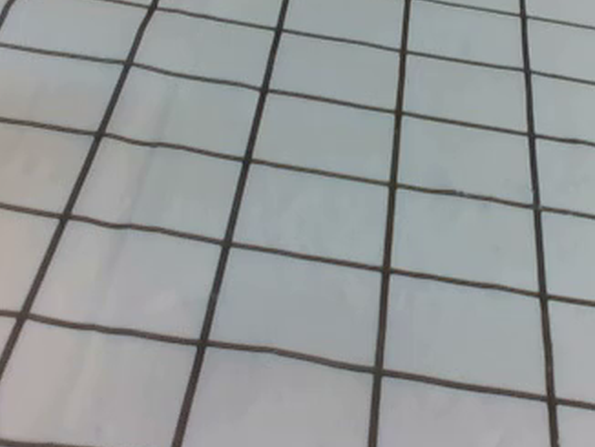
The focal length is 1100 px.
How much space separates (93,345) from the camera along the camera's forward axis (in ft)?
0.979

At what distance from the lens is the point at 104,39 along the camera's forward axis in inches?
15.51

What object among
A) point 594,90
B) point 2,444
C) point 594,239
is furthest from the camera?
point 594,90

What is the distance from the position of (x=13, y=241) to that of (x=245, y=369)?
0.255 ft

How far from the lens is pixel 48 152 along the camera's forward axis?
348 millimetres

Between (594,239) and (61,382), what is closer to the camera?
(61,382)

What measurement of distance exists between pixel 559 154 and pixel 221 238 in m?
0.130

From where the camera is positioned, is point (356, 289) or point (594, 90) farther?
point (594, 90)

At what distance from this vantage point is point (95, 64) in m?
0.383

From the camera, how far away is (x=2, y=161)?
0.342 metres

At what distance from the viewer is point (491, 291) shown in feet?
1.093

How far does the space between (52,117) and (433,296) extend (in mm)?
136

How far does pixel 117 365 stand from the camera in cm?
29.4

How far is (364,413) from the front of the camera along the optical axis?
295 mm

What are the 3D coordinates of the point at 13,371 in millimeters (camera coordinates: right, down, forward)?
(-72, 38, 289)

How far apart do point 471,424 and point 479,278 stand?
0.055m

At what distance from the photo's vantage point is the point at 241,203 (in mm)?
344

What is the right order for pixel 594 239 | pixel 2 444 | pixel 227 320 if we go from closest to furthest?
pixel 2 444 < pixel 227 320 < pixel 594 239

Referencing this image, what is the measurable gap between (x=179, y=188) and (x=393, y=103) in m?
0.091

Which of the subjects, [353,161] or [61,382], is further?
[353,161]

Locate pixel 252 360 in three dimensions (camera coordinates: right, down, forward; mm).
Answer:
(-12, 37, 302)

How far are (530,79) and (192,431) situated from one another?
206 mm

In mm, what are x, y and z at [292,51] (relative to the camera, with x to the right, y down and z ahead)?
(-2, -63, 405)
